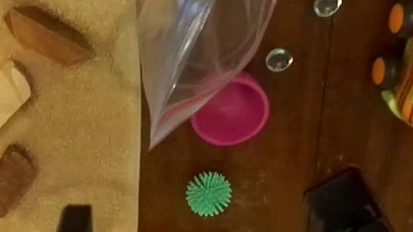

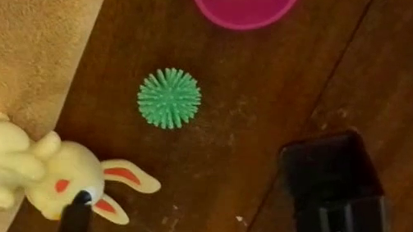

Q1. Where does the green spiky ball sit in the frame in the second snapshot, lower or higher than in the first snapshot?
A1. Higher.

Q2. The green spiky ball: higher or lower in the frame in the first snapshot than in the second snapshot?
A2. Lower.

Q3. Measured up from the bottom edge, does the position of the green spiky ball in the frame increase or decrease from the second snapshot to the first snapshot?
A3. Decrease.

